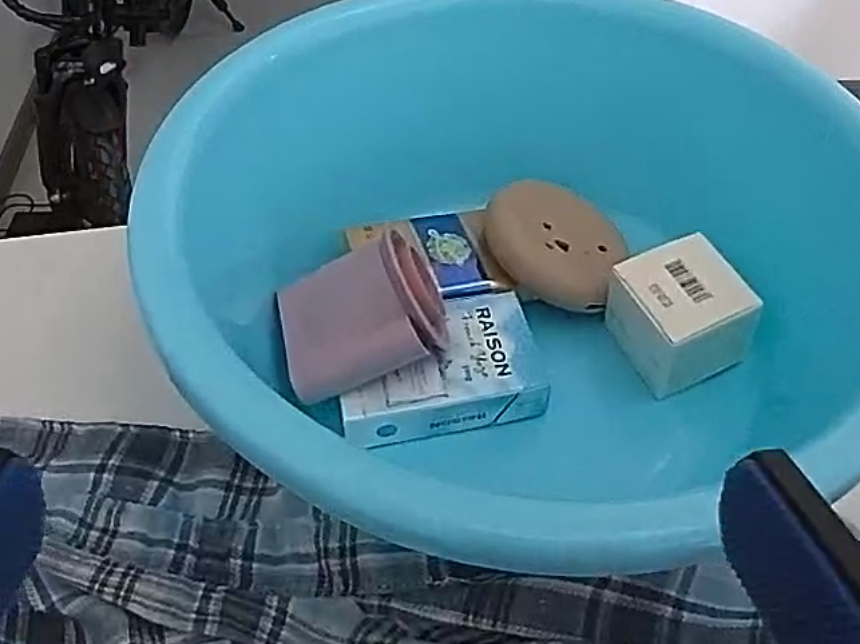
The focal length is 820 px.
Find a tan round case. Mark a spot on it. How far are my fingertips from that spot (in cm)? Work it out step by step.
Where the fingertips would meet: at (381, 431), depth: about 13.1 cm
Tan round case: at (553, 243), depth: about 38.3 cm
Forward = object depth - fingertip depth = 38.3 - 13.1 = 25.2 cm
Right of the fingertips: about 8.1 cm
Down from the fingertips: about -2.2 cm
Straight-line distance = sqrt(forward^2 + right^2 + down^2) = sqrt(25.2^2 + 8.1^2 + (-2.2)^2) = 26.6 cm
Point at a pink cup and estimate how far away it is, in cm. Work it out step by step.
Position in the image: (345, 337)
Edge pixels: (282, 342), (435, 280)
Apparent size = sqrt((435 - 282)^2 + (342 - 280)^2) = 165 px
Actual size: about 6.9 cm
Distance from the camera = focal length * actual size / apparent size = 820 * 6.9 / 165 = 34.3 cm
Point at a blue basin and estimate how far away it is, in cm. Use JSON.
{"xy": [252, 116], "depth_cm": 34.5}
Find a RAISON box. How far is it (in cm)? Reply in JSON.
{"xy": [466, 384], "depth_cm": 33.1}
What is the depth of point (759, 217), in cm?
35.6
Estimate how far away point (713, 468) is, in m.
0.314
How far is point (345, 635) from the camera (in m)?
0.264
